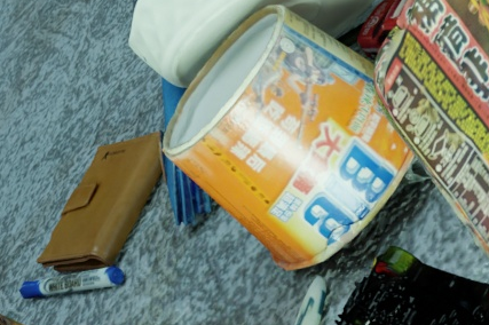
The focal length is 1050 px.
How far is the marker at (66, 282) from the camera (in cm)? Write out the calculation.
Edges: (20, 292), (125, 274)
Physical span parallel to the image plane ≈ 9.1 cm
Span in the image = √((125 − 20)² + (292 − 274)²) = 107 px
Depth = focal length × physical span ÷ span in the image = 1050 × 9.1 ÷ 107 = 89.3 cm
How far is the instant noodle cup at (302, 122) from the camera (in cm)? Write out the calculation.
Edges: (210, 55), (377, 213)
Physical span parallel to the image plane ≈ 14.8 cm
Span in the image = √((377 − 210)² + (213 − 55)²) = 230 px
Depth = focal length × physical span ÷ span in the image = 1050 × 14.8 ÷ 230 = 67.6 cm
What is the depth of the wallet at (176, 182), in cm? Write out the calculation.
Edges: (161, 77), (198, 223)
Physical span parallel to the image plane ≈ 12.1 cm
Span in the image = √((198 − 161)² + (223 − 77)²) = 151 px
Depth = focal length × physical span ÷ span in the image = 1050 × 12.1 ÷ 151 = 84.1 cm
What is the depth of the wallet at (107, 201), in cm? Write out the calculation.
Edges: (146, 134), (71, 271)
Physical span parallel to the image plane ≈ 13.9 cm
Span in the image = √((146 − 71)² + (271 − 134)²) = 156 px
Depth = focal length × physical span ÷ span in the image = 1050 × 13.9 ÷ 156 = 93.6 cm
